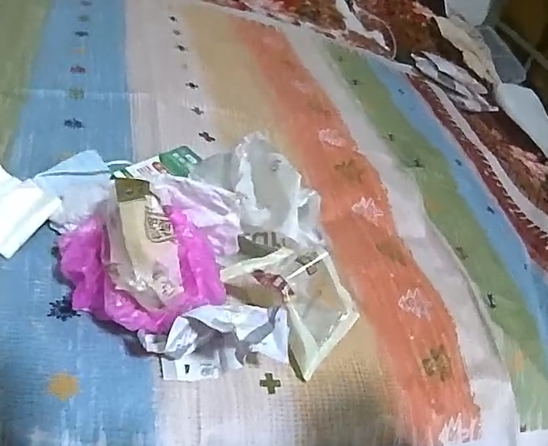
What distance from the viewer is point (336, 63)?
925 millimetres

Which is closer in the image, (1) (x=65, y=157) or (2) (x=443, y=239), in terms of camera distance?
(1) (x=65, y=157)

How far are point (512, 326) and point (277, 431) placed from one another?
1.205 feet

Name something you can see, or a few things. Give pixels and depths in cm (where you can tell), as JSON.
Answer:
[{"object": "pink plastic bag", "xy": [99, 291], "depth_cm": 30.3}, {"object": "clear packet", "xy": [317, 323]}, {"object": "folded white paper", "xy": [3, 208], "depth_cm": 33.9}]

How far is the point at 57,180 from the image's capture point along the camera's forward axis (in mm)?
389

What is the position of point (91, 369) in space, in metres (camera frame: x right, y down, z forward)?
(-0.116, 0.093, 0.292)

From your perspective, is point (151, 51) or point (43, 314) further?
point (151, 51)

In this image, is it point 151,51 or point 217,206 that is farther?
point 151,51

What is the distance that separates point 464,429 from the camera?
0.415 m

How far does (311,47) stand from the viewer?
3.071 feet

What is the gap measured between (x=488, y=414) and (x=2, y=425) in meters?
0.434

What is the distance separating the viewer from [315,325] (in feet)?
1.176

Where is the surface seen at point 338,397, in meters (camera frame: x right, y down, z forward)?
(0.053, 0.130, 0.362)

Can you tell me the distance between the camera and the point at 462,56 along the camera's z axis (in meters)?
1.249

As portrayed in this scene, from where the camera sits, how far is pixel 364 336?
421mm

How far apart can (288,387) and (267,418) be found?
1.22 inches

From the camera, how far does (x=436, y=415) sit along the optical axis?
40.5 centimetres

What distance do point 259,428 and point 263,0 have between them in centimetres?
96.1
